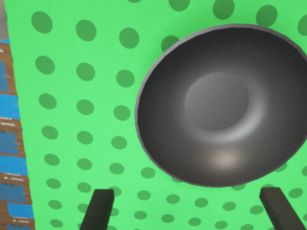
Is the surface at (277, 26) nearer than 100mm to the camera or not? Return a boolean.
false

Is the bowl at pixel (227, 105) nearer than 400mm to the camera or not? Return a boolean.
true

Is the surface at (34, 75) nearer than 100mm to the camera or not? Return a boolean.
false

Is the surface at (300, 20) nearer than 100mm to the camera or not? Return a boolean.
false

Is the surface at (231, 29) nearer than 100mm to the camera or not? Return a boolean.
false

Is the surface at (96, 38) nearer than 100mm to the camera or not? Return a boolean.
false

